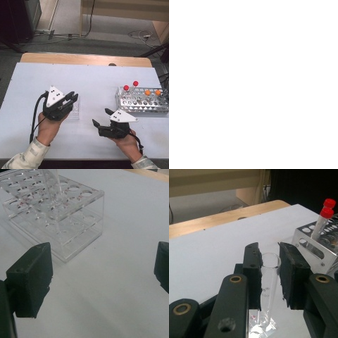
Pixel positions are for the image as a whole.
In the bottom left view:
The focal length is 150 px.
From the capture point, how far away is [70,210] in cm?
17.0

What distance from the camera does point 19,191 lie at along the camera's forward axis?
0.210 metres

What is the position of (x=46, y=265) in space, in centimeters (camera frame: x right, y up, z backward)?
(-2.3, -0.7, -9.4)

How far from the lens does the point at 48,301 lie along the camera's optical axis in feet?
0.574

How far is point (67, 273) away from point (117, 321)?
83 mm

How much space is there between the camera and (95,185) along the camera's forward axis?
361 mm

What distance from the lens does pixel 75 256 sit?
0.714 feet

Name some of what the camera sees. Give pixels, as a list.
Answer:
- clear rack (49, 208)

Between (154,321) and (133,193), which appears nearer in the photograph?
(154,321)

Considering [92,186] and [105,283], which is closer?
[105,283]

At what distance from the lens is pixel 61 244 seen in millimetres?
191

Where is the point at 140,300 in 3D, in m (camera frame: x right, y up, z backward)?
(0.064, -0.053, -0.170)

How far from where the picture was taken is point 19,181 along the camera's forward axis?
9.12 inches

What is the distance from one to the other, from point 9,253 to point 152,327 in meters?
0.208

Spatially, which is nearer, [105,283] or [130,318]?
[130,318]

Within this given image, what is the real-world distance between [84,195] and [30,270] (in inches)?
6.17

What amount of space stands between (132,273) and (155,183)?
0.920 ft

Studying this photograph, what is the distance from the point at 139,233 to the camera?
24.5cm
